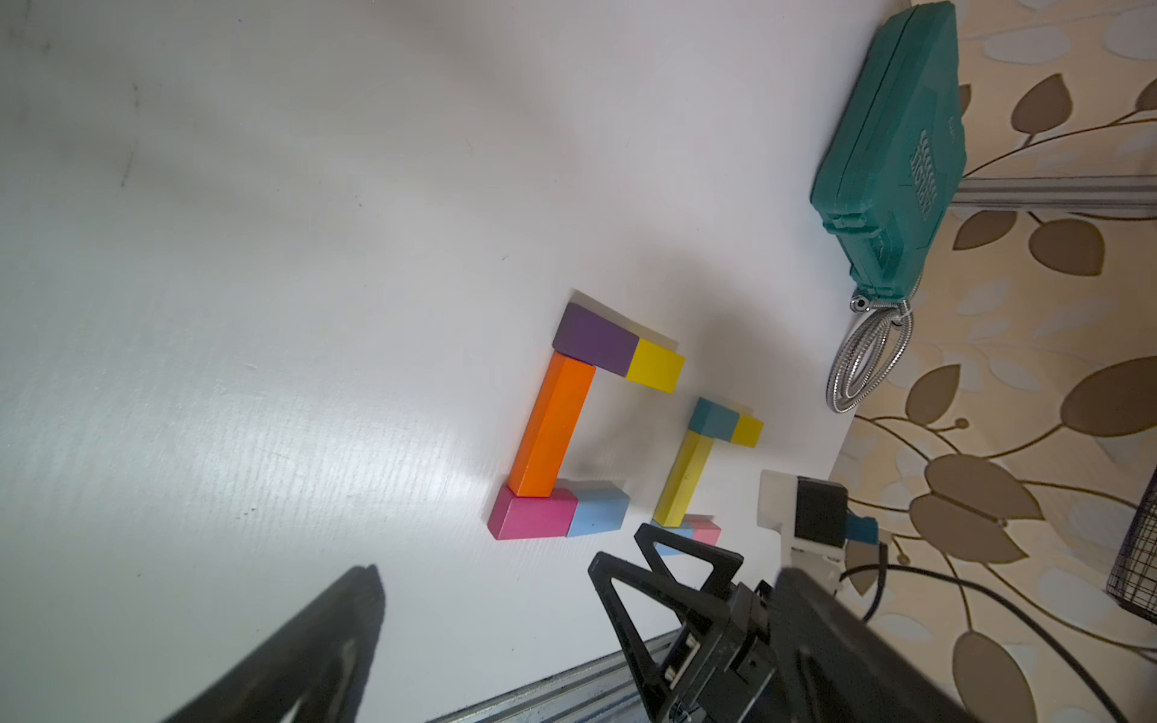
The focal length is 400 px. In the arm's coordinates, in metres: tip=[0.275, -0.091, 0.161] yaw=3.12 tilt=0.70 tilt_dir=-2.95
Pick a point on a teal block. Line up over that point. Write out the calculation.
Teal block: pixel (713, 417)
Spot straight below the gripper: (390, 390)
Offset right in the image ≈ 0.265 m
Offset up in the image ≈ -0.091 m
Image right, in the arm's axes = (cos(yaw), sin(yaw)) = (cos(3.12), sin(3.12)) = (-1.000, 0.022)
Image up, in the arm's axes = (-sin(yaw), cos(yaw)) = (-0.022, -1.000)
Move = offset right * image right + offset up * image up = 0.265 * (-1.000, 0.022) + (-0.091) * (-0.022, -1.000) = (-0.263, 0.097) m
Target = tip + move = (0.275, -0.091) + (-0.263, 0.097) = (0.012, 0.006) m
Length of the move = sqrt((-0.263)^2 + 0.097^2) = 0.280 m
Lined up before moving (within 0.02 m)? 0.280 >= 0.02, so no
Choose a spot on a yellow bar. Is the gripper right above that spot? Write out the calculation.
Yellow bar: pixel (686, 476)
Spot straight below the gripper: (390, 390)
Offset right in the image ≈ 0.236 m
Offset up in the image ≈ -0.141 m
Image right, in the arm's axes = (cos(yaw), sin(yaw)) = (cos(3.12), sin(3.12)) = (-1.000, 0.022)
Image up, in the arm's axes = (-sin(yaw), cos(yaw)) = (-0.022, -1.000)
Move = offset right * image right + offset up * image up = 0.236 * (-1.000, 0.022) + (-0.141) * (-0.022, -1.000) = (-0.233, 0.146) m
Target = tip + move = (0.275, -0.091) + (-0.233, 0.146) = (0.042, 0.055) m
Length of the move = sqrt((-0.233)^2 + 0.146^2) = 0.275 m
Lined up (within 0.02 m)? 0.275 >= 0.02, so no
